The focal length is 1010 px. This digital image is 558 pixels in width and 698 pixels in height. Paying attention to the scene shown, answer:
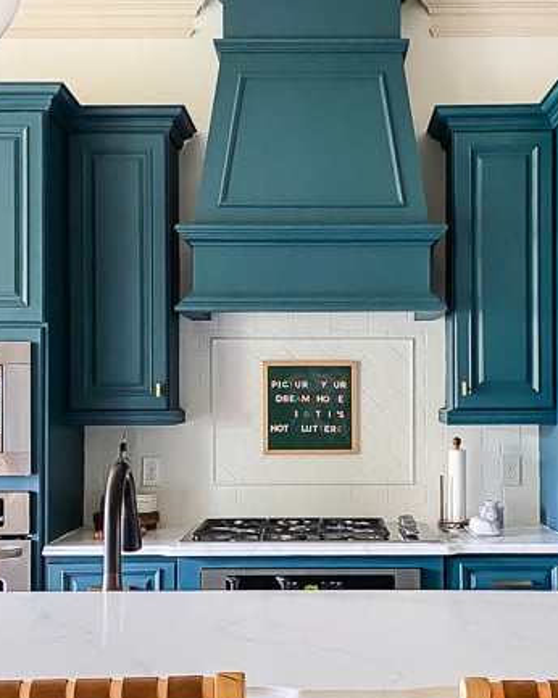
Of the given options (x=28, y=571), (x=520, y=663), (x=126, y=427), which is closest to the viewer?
(x=520, y=663)

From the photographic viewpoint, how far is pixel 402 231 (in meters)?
3.52

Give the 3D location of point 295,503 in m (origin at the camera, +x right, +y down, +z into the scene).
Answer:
(0.07, 0.61, 3.97)

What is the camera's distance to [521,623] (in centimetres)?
151

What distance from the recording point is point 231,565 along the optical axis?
335cm

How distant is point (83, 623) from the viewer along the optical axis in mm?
1559

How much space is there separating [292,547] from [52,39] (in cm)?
223

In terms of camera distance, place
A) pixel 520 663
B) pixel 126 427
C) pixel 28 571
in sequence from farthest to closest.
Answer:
pixel 126 427 → pixel 28 571 → pixel 520 663

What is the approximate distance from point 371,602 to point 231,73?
2515 millimetres

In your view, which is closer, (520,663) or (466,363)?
(520,663)

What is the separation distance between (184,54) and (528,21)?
1360 millimetres

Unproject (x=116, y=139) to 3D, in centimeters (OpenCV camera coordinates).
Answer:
(-59, -76, 378)

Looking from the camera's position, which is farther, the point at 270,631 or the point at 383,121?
the point at 383,121

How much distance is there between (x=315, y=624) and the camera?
1531 mm

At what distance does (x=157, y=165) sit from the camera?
377cm

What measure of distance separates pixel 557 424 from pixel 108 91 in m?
2.17

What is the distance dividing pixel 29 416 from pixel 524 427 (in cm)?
189

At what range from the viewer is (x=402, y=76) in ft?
12.2

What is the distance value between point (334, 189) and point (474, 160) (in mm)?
542

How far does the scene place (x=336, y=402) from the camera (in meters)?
3.99

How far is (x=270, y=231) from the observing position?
11.7 feet

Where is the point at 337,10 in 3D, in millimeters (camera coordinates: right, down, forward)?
(219, -1232, 3761)

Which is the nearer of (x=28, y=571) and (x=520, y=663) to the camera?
(x=520, y=663)
